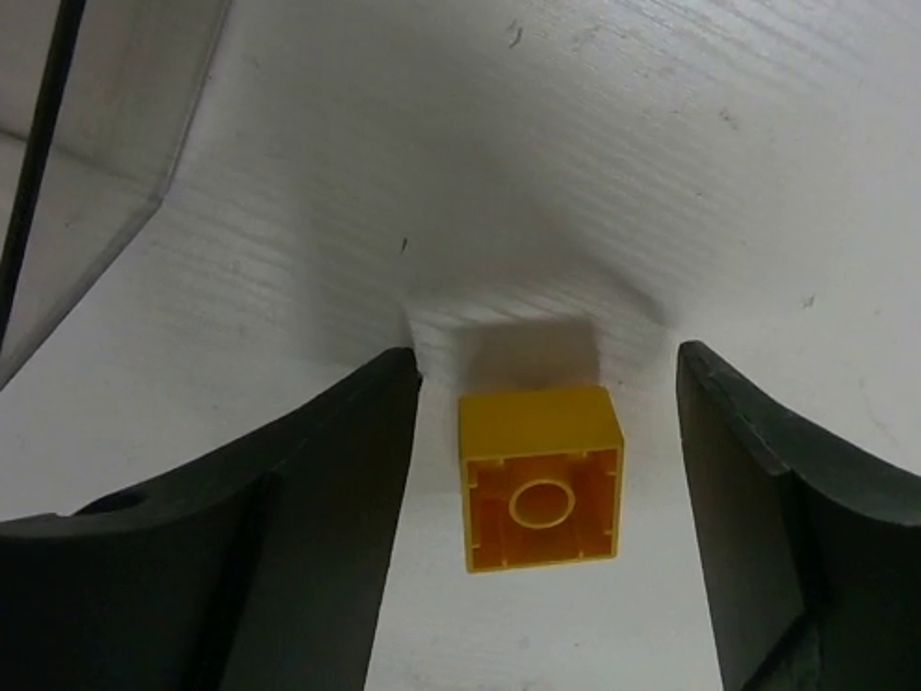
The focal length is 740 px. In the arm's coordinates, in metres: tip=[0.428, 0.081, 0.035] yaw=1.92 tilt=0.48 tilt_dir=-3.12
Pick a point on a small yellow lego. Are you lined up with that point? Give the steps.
Small yellow lego: at (541, 450)
Where the gripper would land: (541, 342)
Offset right in the picture ≈ -0.004 m
Offset up in the picture ≈ -0.010 m
Picture right, in the arm's axes = (cos(yaw), sin(yaw)) = (cos(1.92), sin(1.92)) = (-0.342, 0.940)
Picture up, in the arm's axes = (-sin(yaw), cos(yaw)) = (-0.940, -0.342)
Move = offset right · picture right + offset up · picture up = -0.004 · (-0.342, 0.940) + (-0.010) · (-0.940, -0.342) = (0.011, 0.000) m
Goal = tip + move = (0.428, 0.081) + (0.011, 0.000) = (0.439, 0.081) m
Distance to move = √(0.011² + 0.000²) = 0.011 m
Lined up (within 0.02 m)? 0.011 < 0.02, so yes
